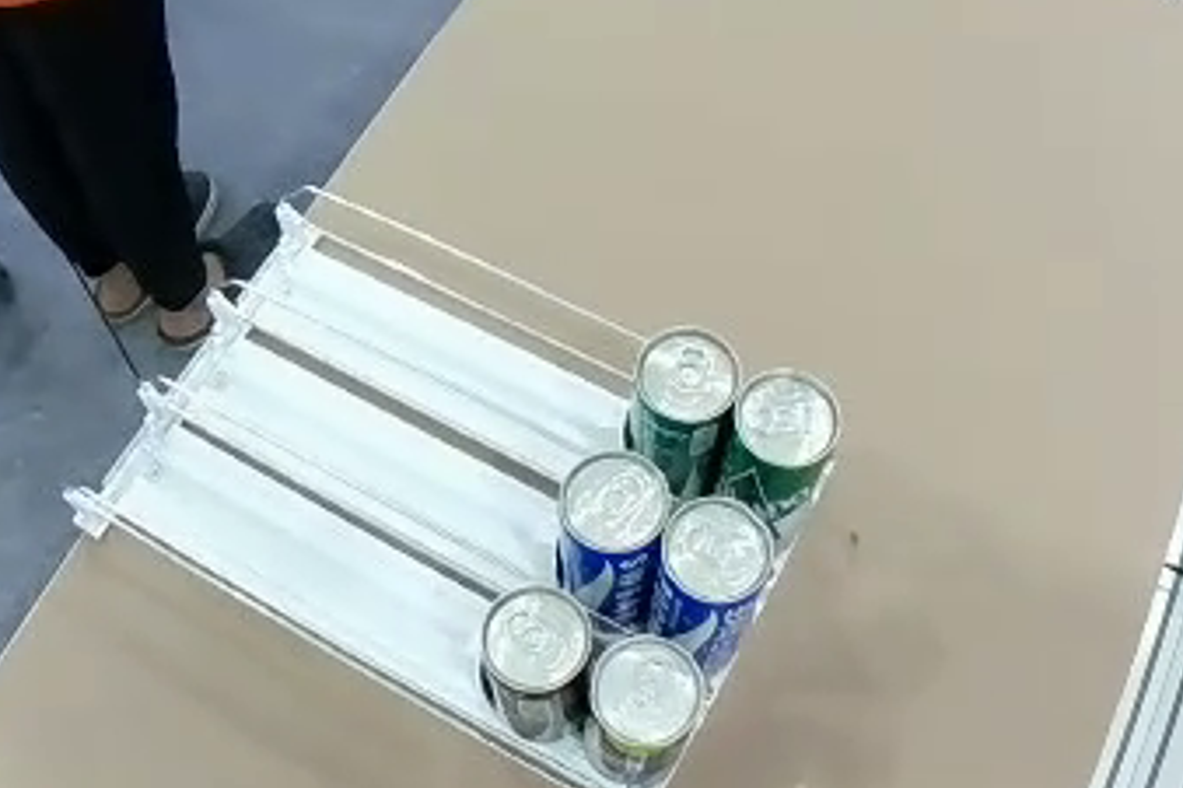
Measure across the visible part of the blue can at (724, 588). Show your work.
Real size ≈ 5.0 cm
Edges: (658, 567), (761, 601)
Size in the image = √((761 − 658)² + (601 − 567)²) = 108 px
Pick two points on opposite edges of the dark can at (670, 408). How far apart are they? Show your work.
Real size ≈ 4.4 cm
Edges: (636, 400), (725, 421)
Size in the image = √((725 − 636)² + (421 − 400)²) = 91 px
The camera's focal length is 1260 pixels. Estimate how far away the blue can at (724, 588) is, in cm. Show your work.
Distance from the camera = focal length × real size / size in the image = 1260 × 5.0 / 108 = 58.3 cm
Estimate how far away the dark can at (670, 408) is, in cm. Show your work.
Distance from the camera = focal length × real size / size in the image = 1260 × 4.4 / 91 = 60.9 cm
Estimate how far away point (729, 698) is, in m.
0.673
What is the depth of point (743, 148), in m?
0.824
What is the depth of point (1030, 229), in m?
0.782
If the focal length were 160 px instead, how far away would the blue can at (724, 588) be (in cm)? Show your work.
Distance from the camera = focal length × real size / size in the image = 160 × 5.0 / 108 = 7.4 cm
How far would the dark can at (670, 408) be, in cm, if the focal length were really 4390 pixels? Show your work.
Distance from the camera = focal length × real size / size in the image = 4390 × 4.4 / 91 = 212.3 cm
